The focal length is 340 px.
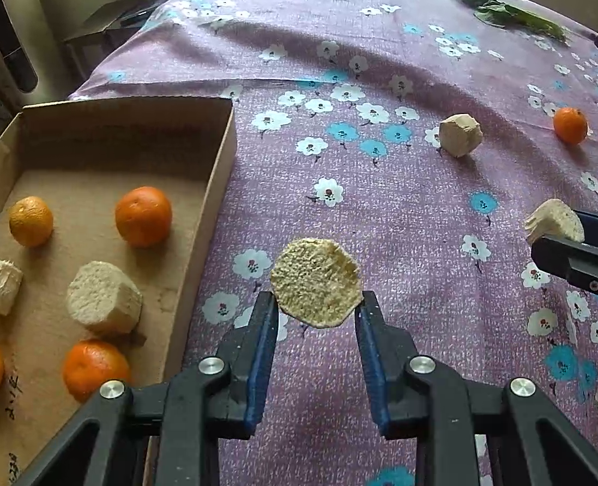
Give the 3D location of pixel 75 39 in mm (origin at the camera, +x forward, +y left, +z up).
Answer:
(980, 964, 818)

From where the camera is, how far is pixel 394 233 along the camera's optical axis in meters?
0.190

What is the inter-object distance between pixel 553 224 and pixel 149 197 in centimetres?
20.4

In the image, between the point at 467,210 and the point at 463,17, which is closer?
the point at 467,210

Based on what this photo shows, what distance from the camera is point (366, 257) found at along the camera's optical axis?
0.603 feet

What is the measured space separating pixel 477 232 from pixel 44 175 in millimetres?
318

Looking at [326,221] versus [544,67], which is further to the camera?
[544,67]

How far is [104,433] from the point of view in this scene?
0.184 ft

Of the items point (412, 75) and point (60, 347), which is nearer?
point (60, 347)

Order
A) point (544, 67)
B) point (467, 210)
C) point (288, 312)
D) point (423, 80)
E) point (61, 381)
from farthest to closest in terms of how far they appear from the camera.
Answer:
point (544, 67) > point (423, 80) > point (467, 210) > point (61, 381) > point (288, 312)

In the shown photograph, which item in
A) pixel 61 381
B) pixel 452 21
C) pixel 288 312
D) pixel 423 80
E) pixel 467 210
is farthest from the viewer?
pixel 452 21

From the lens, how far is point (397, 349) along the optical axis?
3.46 inches

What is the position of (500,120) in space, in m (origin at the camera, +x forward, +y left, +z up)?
(0.218, -0.160, 0.095)

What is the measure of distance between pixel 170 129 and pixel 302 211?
0.349 feet

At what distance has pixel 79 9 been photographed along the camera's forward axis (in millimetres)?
1122

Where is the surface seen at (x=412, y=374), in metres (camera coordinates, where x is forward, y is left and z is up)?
(0.076, -0.028, -0.034)

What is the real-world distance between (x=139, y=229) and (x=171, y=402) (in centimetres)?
11.8

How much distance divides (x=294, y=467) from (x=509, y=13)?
1.883 ft

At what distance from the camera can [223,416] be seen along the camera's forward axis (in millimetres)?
70

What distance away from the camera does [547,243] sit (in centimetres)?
12.3

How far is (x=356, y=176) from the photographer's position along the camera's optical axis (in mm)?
211

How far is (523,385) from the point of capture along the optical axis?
6.4cm

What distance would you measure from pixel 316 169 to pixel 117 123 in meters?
0.148
